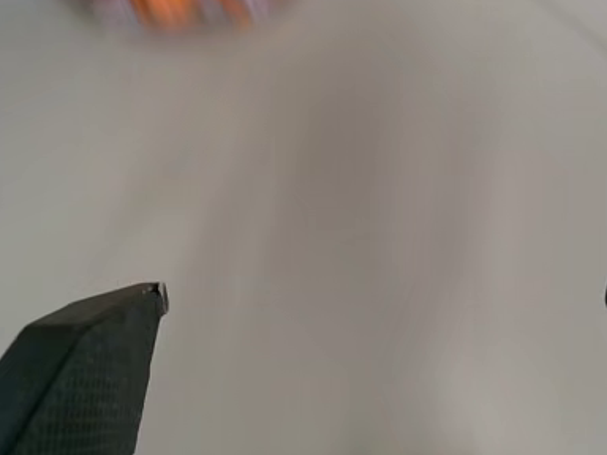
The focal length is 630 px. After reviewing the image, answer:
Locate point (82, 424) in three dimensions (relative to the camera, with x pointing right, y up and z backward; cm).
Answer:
(-2.6, -2.3, -7.5)

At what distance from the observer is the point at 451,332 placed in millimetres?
203

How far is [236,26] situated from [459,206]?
128 mm

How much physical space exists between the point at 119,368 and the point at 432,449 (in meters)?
0.122

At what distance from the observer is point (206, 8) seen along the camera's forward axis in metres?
0.268

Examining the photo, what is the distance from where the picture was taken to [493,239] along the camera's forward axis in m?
0.226

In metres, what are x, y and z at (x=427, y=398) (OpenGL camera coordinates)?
(0.039, -0.053, -0.190)

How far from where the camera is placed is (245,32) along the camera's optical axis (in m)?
0.283

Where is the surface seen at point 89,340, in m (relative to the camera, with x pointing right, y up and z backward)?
(-0.025, -0.014, -0.076)

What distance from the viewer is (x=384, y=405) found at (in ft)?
0.623

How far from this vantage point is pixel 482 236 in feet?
0.744

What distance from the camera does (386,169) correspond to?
0.248 m

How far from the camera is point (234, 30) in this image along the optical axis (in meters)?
0.283

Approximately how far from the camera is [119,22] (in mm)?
274
